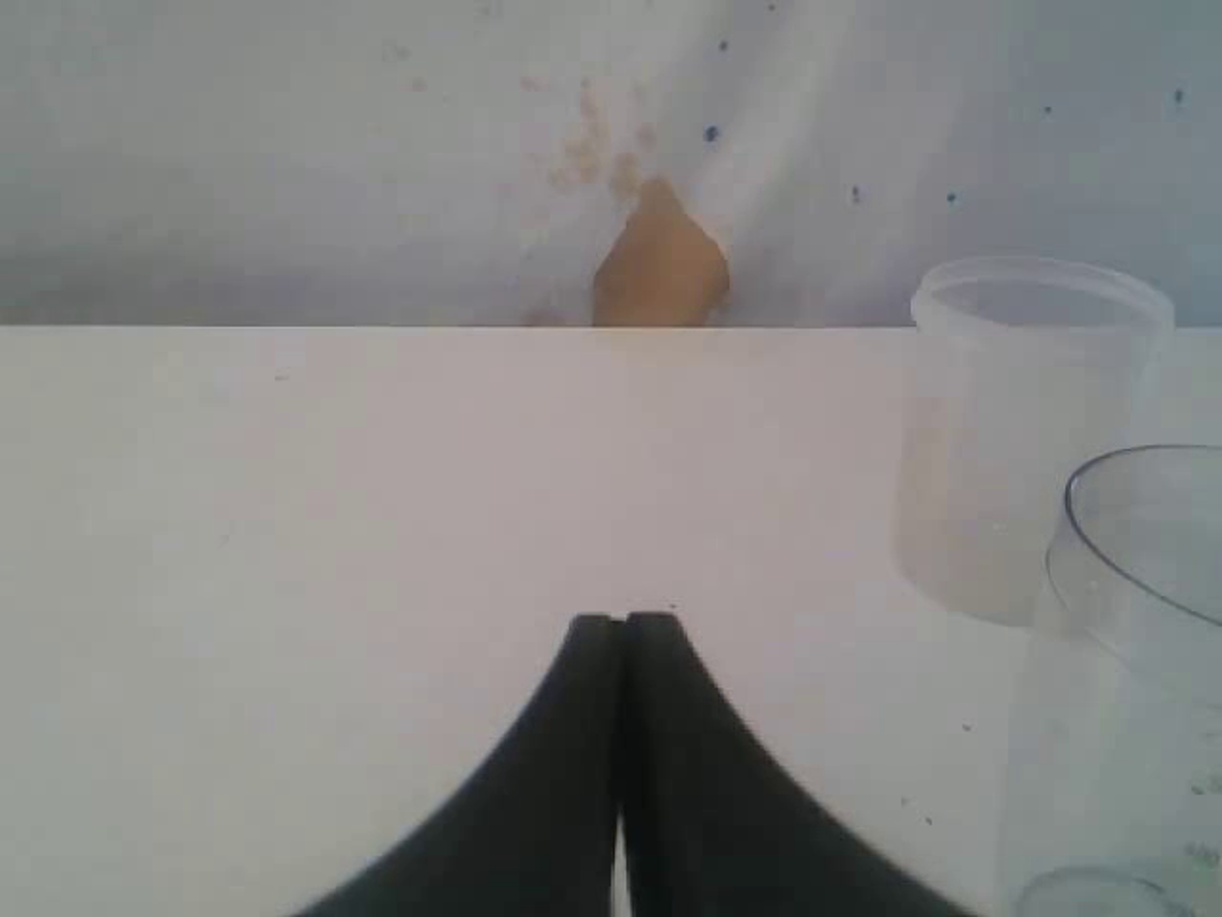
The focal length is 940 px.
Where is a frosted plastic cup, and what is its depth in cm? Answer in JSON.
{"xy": [1033, 348], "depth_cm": 35.1}
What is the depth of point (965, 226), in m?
0.685
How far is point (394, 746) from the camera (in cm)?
36.0
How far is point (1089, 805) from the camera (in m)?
0.253
